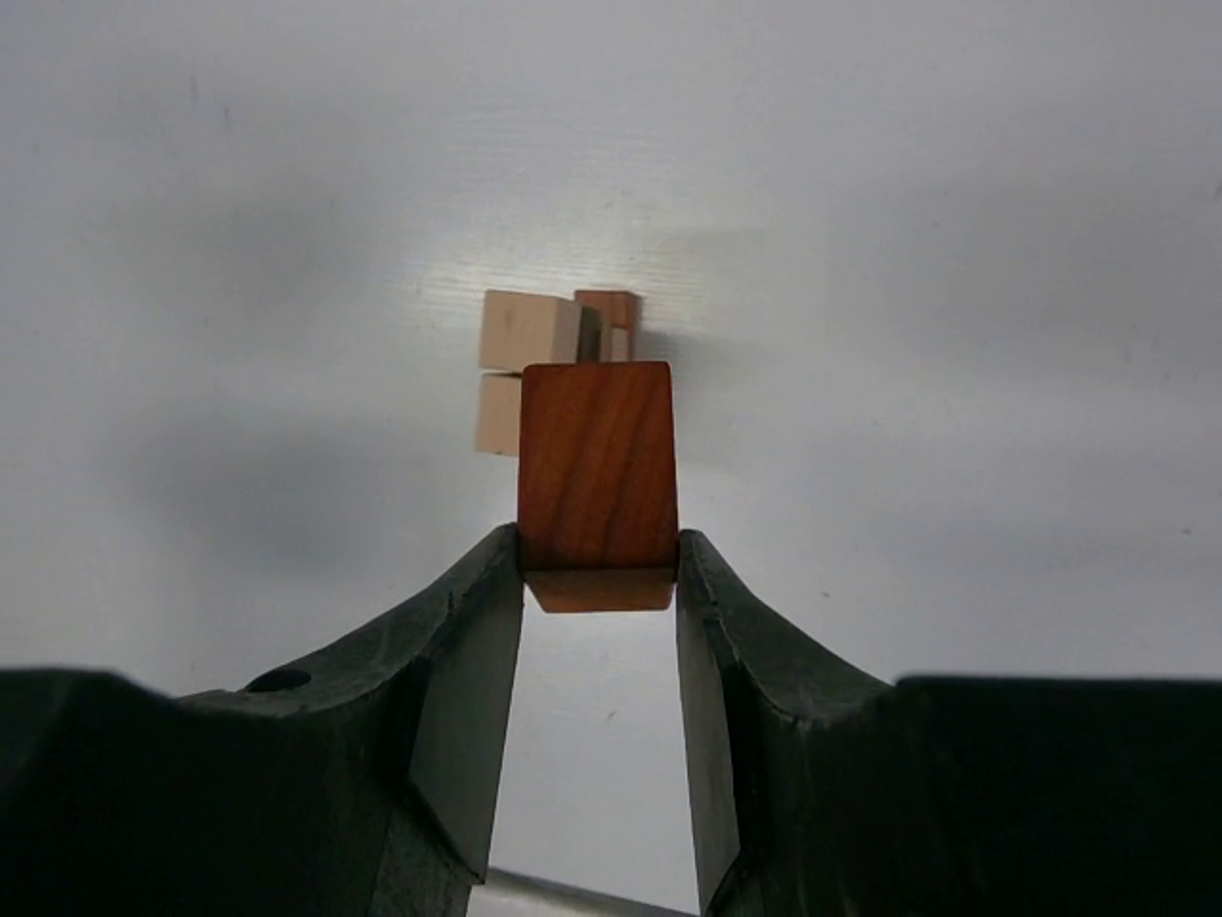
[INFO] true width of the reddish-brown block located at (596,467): 2.9 cm.
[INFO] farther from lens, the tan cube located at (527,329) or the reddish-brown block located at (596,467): The tan cube.
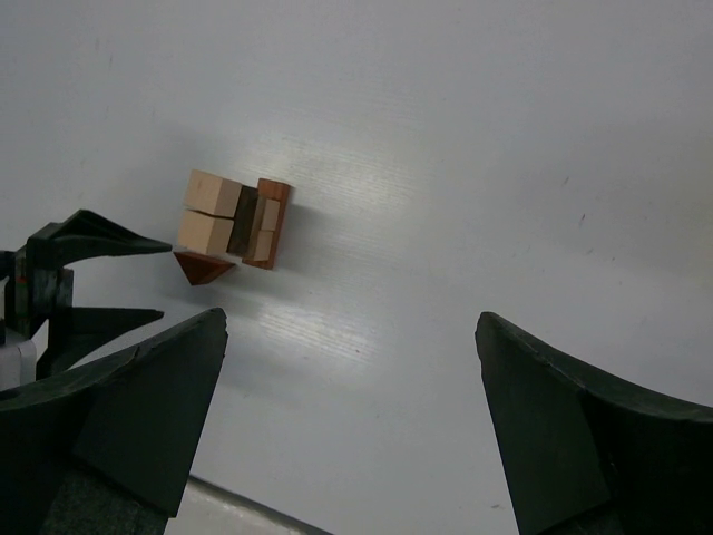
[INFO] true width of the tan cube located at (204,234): 3.8 cm.
